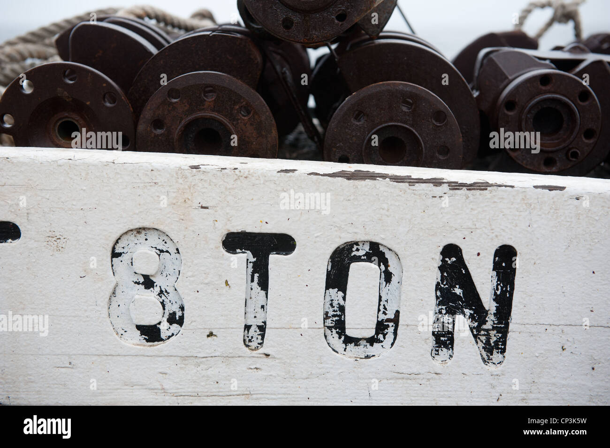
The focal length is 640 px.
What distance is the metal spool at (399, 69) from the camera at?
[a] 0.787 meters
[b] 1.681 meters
a
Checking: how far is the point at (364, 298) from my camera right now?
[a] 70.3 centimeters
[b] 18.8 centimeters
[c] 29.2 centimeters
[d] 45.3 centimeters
a
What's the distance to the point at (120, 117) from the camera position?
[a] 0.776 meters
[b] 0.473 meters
a
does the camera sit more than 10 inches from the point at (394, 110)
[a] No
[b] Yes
b
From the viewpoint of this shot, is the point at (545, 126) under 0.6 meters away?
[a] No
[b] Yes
a
